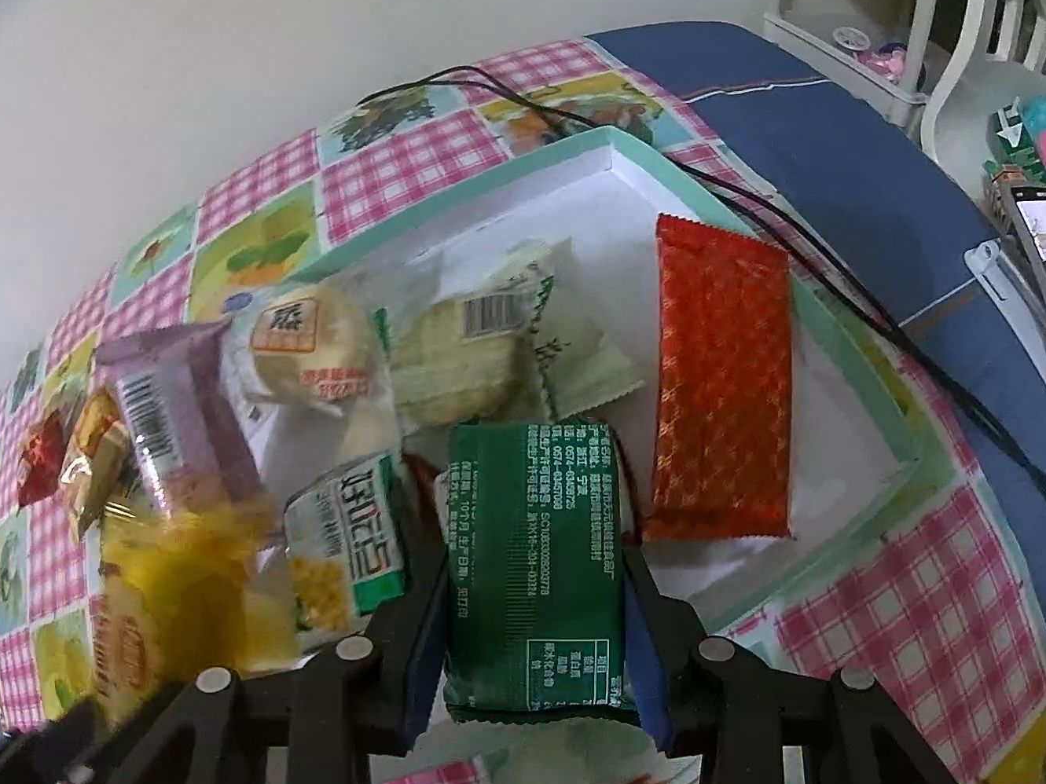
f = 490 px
If this image were projected onto a thin screen and watched from behind the screen, would the green snack packet @ (530,495) appear to the right or left of the red packet @ (723,417)? right
Suppose the green snack packet @ (530,495) leans over sideways onto the red packet @ (723,417). Which side of the green snack packet @ (530,495) should be propped, right or left, camera's view? right
